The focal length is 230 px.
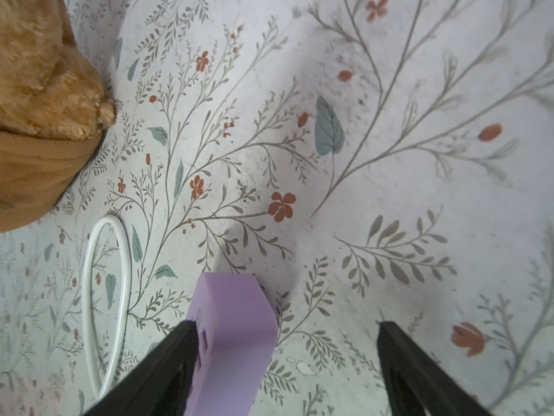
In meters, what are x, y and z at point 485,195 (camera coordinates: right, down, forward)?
(0.088, -0.005, 0.094)

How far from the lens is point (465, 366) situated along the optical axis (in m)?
0.097

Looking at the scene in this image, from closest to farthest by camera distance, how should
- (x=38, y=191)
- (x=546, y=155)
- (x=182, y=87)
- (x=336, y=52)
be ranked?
(x=546, y=155), (x=336, y=52), (x=182, y=87), (x=38, y=191)

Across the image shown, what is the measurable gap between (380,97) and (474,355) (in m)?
0.117

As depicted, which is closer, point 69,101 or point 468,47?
point 468,47

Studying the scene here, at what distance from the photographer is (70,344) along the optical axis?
0.283 metres

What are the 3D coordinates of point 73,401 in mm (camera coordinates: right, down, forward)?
(-227, 203, 275)

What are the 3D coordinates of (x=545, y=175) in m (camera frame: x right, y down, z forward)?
(0.104, -0.012, 0.085)

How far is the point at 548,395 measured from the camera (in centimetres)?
8.4

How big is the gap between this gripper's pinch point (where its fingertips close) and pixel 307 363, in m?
0.051

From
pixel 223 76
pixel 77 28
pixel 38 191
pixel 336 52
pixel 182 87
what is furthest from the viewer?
pixel 77 28

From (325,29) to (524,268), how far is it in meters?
0.144

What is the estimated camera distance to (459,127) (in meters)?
0.098

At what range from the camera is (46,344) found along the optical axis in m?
0.317

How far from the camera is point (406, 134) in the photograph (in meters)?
0.109

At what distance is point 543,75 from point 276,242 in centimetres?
13.8

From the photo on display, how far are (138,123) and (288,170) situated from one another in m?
0.170

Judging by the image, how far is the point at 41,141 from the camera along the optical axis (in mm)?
205

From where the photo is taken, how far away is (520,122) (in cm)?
8.8

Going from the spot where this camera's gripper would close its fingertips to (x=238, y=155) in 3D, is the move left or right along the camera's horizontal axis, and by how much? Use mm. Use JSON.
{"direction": "left", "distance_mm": 32}

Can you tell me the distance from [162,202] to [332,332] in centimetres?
16.4

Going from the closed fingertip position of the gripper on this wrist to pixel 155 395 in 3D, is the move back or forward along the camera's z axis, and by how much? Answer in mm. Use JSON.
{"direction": "back", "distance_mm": 25}

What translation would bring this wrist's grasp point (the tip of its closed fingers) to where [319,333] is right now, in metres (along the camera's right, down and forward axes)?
(0.019, 0.016, 0.034)

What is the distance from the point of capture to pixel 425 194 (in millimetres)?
105

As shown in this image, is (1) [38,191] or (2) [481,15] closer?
(2) [481,15]

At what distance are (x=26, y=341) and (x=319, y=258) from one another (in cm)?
47.0

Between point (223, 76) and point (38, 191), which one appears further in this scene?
point (38, 191)
